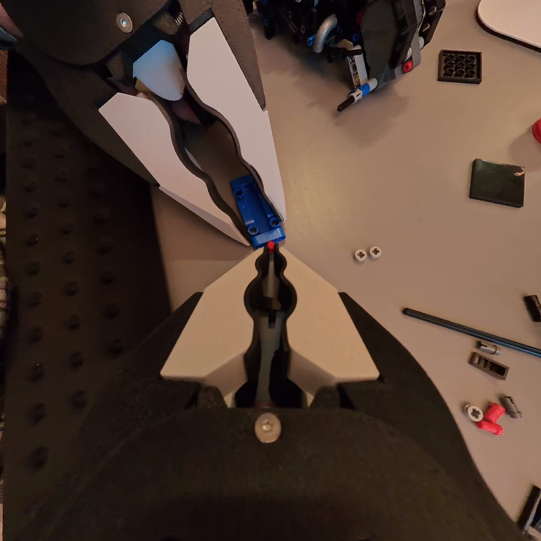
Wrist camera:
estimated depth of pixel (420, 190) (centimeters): 16.4
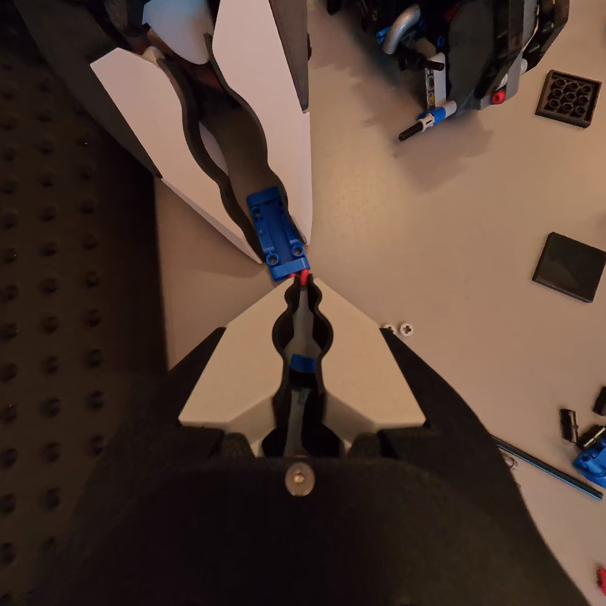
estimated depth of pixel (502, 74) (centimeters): 12.5
